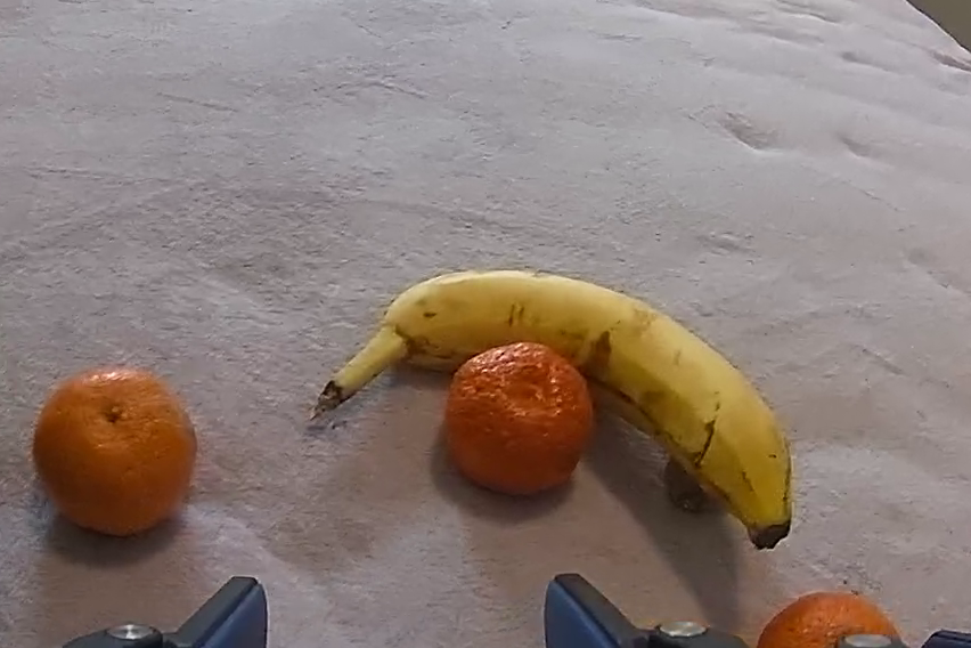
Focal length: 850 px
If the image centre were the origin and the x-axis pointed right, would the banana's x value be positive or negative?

Positive.

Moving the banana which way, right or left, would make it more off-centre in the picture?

Right.

